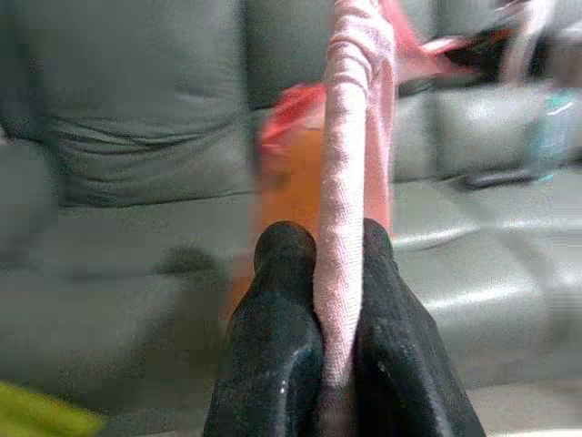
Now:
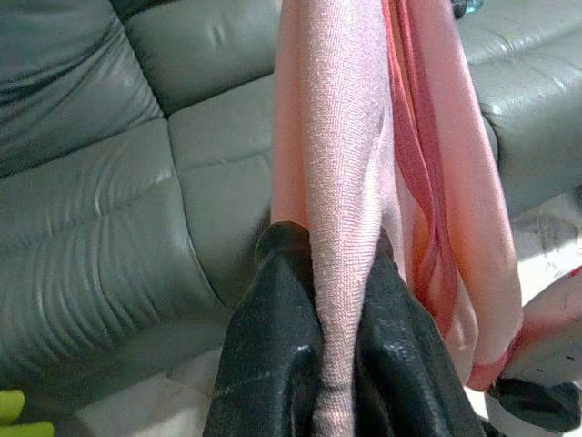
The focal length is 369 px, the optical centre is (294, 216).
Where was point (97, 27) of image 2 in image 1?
[226, 112]
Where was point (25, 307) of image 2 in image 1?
[117, 336]
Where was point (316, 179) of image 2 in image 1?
moved
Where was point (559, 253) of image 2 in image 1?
out of view
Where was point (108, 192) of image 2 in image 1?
[200, 251]
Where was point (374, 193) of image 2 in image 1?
moved
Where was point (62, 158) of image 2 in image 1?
[161, 206]
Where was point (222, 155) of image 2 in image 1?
hidden
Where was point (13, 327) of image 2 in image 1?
[102, 350]
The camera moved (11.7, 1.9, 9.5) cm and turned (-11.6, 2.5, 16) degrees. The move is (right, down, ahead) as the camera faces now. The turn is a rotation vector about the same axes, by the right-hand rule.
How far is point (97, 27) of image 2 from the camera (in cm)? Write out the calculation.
Same point in image 1: (226, 112)
Lens distortion: small
Corrected for the turn = (226, 112) rotated by (11.6, -2.5, -16) degrees = (164, 53)
Parallax in x = 164 - 97 = 67 px
Pixels from centre = 164 - 294 = -130 px
Depth = (focal length · move right - pixels from centre · move ahead) / parallax = (369 · 11.7 - (-130) · 9.5) / 67 = (4317.3 - (-1235)) / 67 = 5552.3 / 67 = 82.9 cm
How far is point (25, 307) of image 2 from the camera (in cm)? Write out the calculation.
Same point in image 1: (117, 336)
Lens distortion: small
Corrected for the turn = (117, 336) rotated by (11.6, -2.5, -16) degrees = (136, 304)
Parallax in x = 136 - 25 = 111 px
Pixels from centre = 136 - 294 = -158 px
Depth = (focal length · move right - pixels from centre · move ahead) / parallax = (369 · 11.7 - (-158) · 9.5) / 111 = (4317.3 - (-1501)) / 111 = 5818.3 / 111 = 52.4 cm
